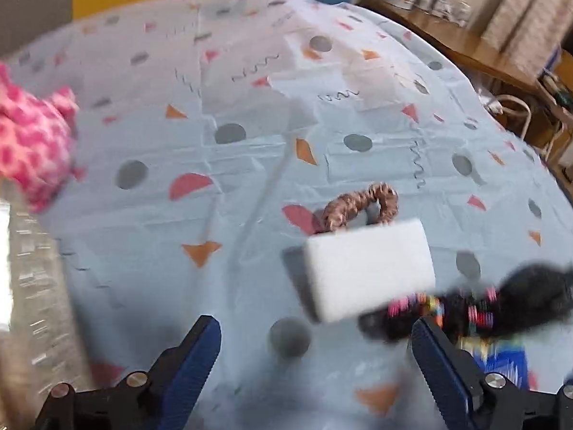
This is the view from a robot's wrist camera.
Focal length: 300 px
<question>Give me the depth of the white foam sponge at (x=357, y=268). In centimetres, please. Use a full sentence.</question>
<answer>Seen from the camera, the white foam sponge at (x=357, y=268) lies at a depth of 19.5 cm.</answer>
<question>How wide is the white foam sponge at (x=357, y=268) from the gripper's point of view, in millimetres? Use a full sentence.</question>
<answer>The white foam sponge at (x=357, y=268) is roughly 57 mm across.</answer>
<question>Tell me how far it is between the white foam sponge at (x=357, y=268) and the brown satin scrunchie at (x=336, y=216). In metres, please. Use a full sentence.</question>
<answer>The white foam sponge at (x=357, y=268) and the brown satin scrunchie at (x=336, y=216) are 0.051 m apart.</answer>
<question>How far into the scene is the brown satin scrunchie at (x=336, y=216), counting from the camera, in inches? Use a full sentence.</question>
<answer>Relative to the camera, the brown satin scrunchie at (x=336, y=216) sits at a depth of 9.0 in.</answer>
